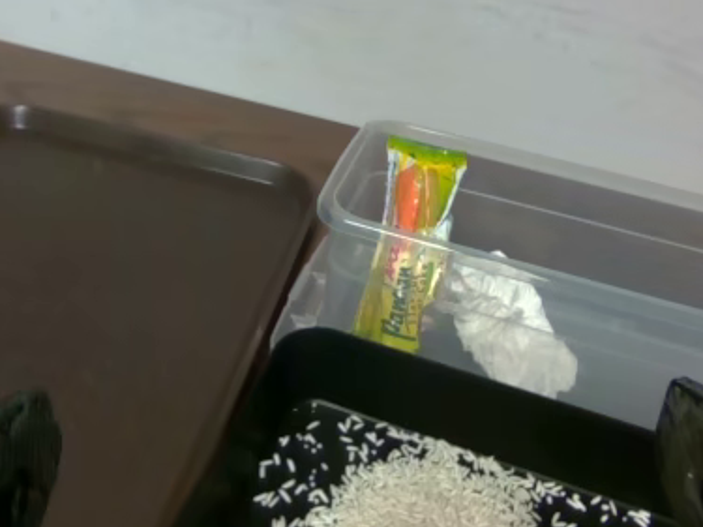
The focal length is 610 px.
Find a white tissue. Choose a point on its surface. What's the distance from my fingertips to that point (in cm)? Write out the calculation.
Where the fingertips would meet: pixel (343, 438), depth ≈ 9.5 cm
White tissue: pixel (514, 347), depth ≈ 32.8 cm
Ahead = object depth − fingertip depth = 32.8 − 9.5 = 23.3 cm
Right of the fingertips ≈ 9.1 cm
Down from the fingertips ≈ 3.7 cm
Distance = √(ahead² + right² + down²) = √(23.3² + 9.1² + 3.7²) = 25.3 cm
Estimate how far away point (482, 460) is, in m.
0.289
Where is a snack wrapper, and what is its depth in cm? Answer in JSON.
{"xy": [428, 167], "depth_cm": 35.0}
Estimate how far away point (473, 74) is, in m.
0.566
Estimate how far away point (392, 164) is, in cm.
35.3
